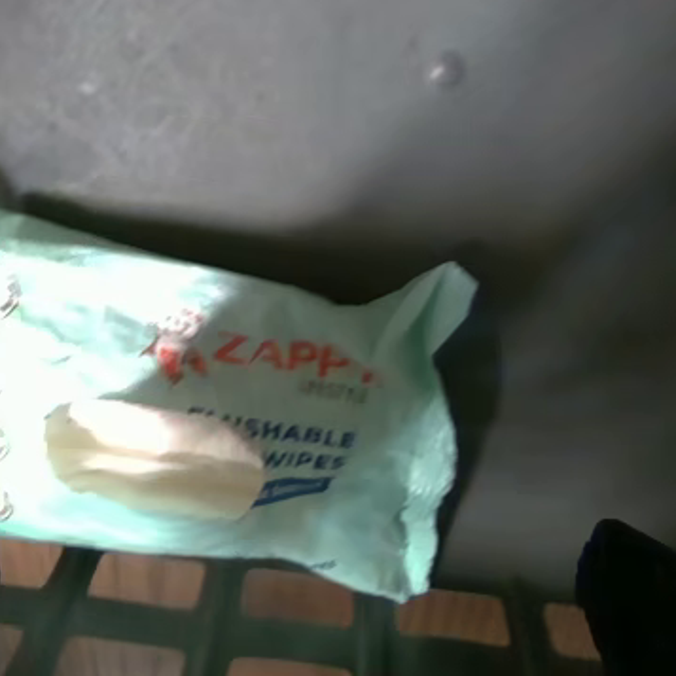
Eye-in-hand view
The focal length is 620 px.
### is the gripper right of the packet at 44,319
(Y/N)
Y

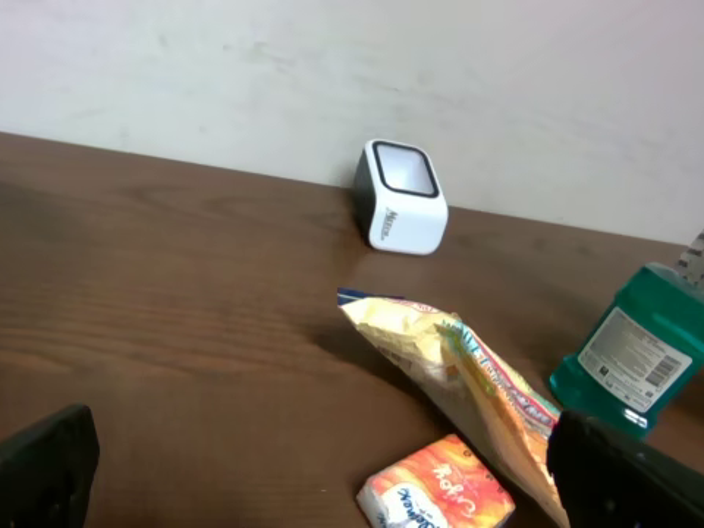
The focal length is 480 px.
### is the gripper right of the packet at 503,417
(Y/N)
N

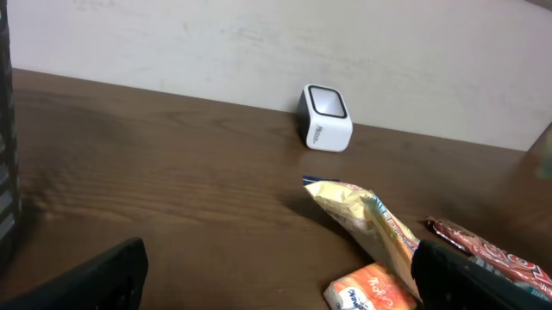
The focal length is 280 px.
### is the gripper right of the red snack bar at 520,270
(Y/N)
N

